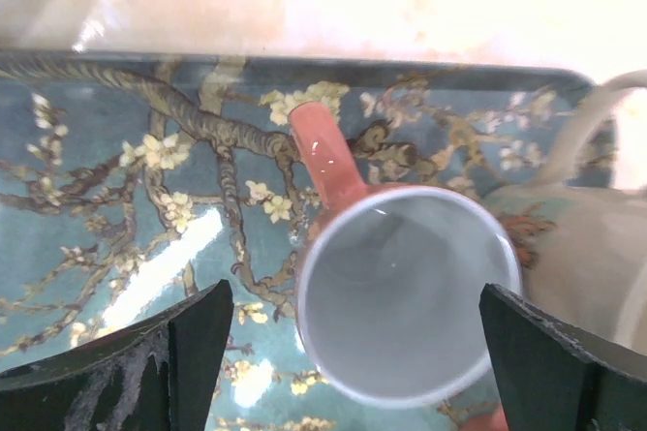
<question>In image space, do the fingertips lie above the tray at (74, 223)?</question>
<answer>no</answer>
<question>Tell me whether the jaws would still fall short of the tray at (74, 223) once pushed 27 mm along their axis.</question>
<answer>yes</answer>
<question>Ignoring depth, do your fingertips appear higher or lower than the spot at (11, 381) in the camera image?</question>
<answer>higher</answer>
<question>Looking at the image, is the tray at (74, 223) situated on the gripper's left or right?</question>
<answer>left</answer>
